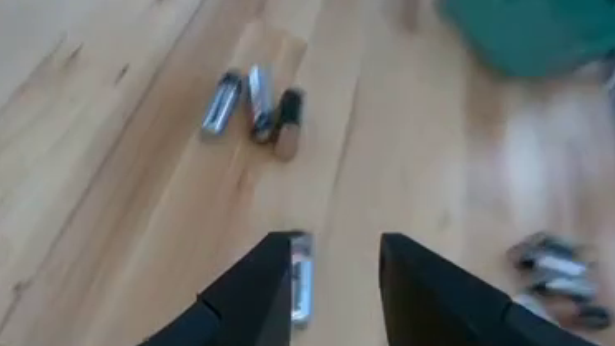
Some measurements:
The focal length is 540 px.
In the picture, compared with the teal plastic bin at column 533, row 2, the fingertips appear lower.
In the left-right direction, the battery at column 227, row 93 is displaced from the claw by 5cm left.
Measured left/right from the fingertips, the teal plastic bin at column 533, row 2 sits 18cm right.
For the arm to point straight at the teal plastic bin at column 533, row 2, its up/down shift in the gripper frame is 4cm up.
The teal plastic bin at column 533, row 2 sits 42cm from the camera.
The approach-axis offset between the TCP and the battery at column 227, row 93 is 21cm.
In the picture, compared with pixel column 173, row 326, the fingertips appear higher.
